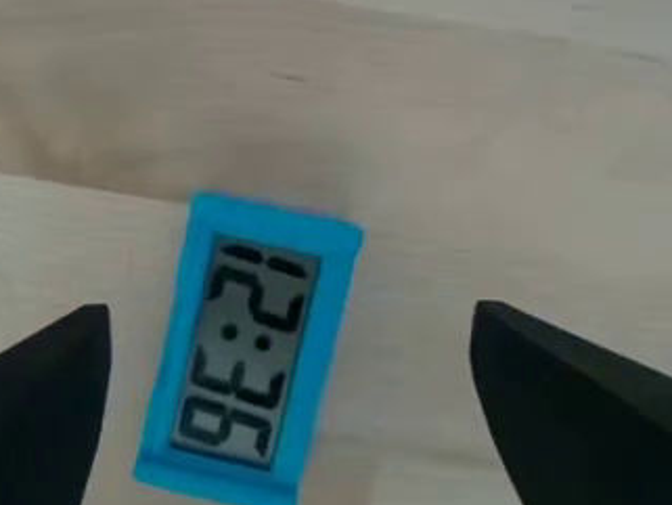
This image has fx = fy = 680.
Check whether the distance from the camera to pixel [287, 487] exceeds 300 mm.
no
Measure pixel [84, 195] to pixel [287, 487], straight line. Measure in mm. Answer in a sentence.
Measured in 3D, the distance from pixel [84, 195] to pixel [287, 487] is 76 mm.
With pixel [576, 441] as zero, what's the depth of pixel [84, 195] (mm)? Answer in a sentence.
The depth gap between pixel [576, 441] and the farther pixel [84, 195] is 59 mm.
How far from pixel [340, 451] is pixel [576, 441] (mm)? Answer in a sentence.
As the crow flies, pixel [576, 441] to pixel [340, 451] is 81 mm.
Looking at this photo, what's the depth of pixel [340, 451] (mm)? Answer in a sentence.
As far as I can tell, pixel [340, 451] is 158 mm from the camera.
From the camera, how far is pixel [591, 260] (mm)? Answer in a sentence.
The camera's distance to pixel [591, 260] comes out to 157 mm.
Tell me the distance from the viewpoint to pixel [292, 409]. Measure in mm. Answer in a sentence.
The z-distance from the camera to pixel [292, 409] is 141 mm.
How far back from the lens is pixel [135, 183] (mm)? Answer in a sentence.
The camera sees pixel [135, 183] at a depth of 144 mm.
